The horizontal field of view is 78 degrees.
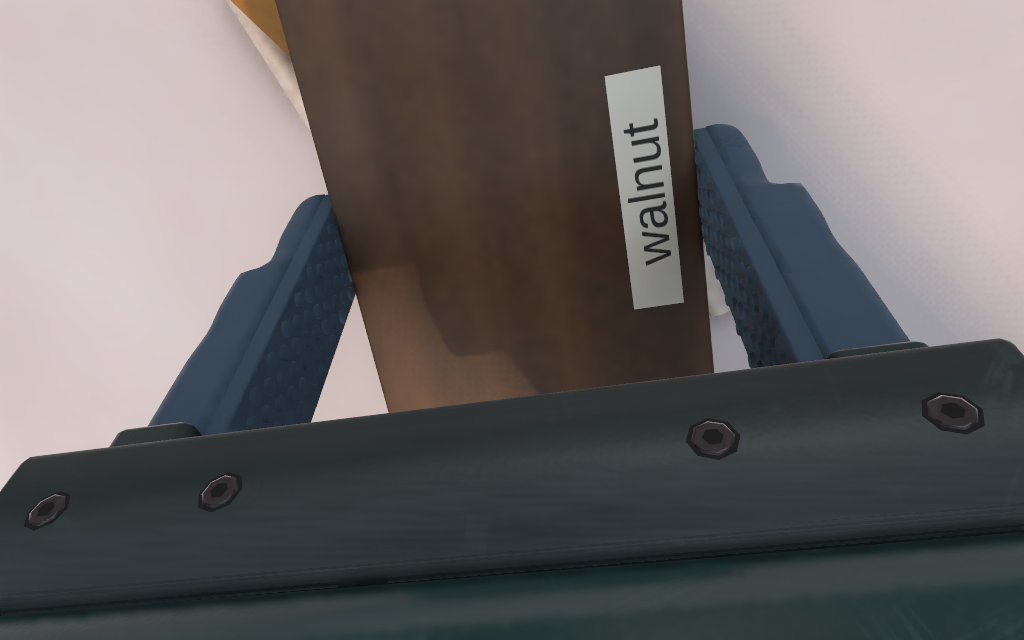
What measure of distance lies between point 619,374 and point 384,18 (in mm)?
92

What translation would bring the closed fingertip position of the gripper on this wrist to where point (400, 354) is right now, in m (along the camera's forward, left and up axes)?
(0.003, 0.028, -0.037)

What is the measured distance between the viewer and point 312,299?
0.126 meters

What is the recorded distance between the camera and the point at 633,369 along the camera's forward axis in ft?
0.488

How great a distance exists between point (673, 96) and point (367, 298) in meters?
0.080

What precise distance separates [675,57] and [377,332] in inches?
3.48

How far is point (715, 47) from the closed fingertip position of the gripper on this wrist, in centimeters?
9.6

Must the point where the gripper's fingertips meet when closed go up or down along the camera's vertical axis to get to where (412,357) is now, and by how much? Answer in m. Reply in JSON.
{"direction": "down", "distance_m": 0.038}

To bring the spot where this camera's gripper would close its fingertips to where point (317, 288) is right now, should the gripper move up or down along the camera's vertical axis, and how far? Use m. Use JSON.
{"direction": "down", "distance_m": 0.022}

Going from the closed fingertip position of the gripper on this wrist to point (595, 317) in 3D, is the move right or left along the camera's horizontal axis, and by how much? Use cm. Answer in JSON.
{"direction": "right", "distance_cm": 1.8}

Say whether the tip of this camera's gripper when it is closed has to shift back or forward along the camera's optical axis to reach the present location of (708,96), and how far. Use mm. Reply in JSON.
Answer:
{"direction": "forward", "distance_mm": 52}

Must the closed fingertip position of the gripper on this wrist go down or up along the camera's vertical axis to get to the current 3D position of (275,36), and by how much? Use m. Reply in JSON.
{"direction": "up", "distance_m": 0.052}

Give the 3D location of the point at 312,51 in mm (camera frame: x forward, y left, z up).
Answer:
(131, 41, 55)

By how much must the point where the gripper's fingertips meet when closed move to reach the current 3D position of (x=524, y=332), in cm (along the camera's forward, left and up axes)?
(-0.2, -0.2, -3.1)

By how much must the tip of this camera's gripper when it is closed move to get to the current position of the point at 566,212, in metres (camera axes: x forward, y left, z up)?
(-0.013, -0.011, -0.005)

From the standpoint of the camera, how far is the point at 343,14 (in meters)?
0.128

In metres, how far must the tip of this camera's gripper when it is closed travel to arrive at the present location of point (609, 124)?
0.030

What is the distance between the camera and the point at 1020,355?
60mm

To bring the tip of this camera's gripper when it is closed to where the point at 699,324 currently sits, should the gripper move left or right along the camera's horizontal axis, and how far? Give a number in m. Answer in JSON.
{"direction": "right", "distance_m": 0.041}

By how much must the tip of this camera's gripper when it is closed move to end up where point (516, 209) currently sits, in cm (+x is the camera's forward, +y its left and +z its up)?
(-1.2, 0.0, -0.4)
